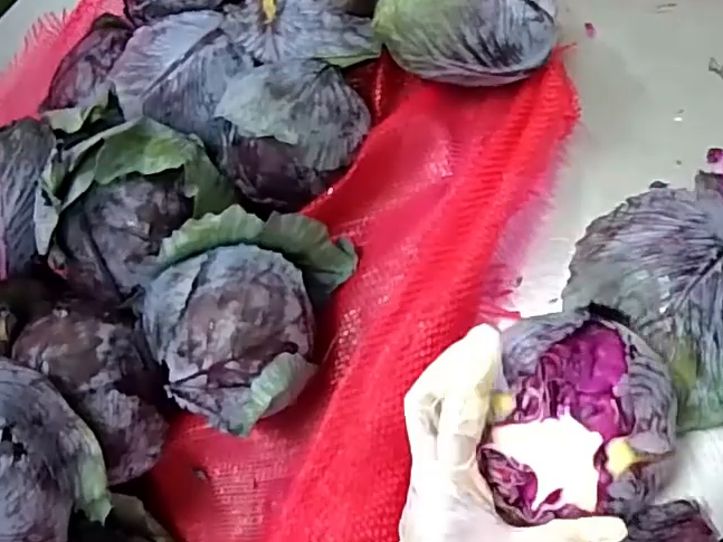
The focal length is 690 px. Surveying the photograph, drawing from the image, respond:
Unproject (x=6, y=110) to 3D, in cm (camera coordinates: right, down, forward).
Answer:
(-35.8, -16.3, 60.4)

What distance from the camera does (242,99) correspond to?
53.0 cm

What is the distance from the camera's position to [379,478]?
418 millimetres

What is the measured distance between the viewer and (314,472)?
44.2 cm

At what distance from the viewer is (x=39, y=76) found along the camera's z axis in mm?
639

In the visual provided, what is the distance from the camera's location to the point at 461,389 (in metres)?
0.334

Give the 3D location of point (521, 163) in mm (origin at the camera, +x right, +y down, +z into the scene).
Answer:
(115, -81, 494)

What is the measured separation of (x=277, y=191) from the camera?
54.1 cm

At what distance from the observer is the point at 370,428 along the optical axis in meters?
0.439

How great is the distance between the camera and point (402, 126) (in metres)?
0.584

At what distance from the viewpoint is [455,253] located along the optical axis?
0.483 metres
